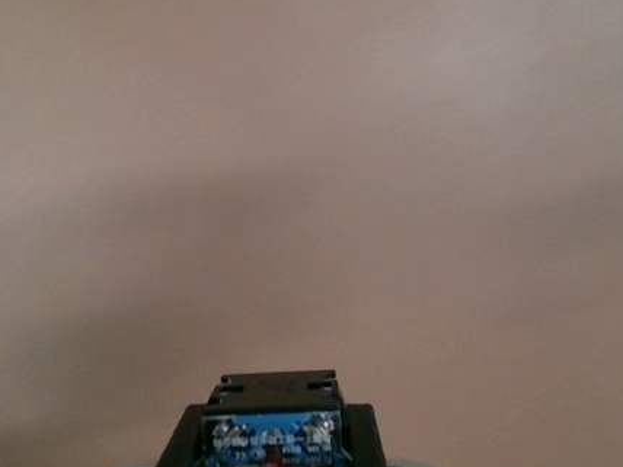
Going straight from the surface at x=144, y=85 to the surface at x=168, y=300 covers 5.8in.
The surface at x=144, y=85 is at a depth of 14.7in.
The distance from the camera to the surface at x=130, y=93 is 14.7in.
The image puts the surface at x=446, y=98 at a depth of 14.7in.
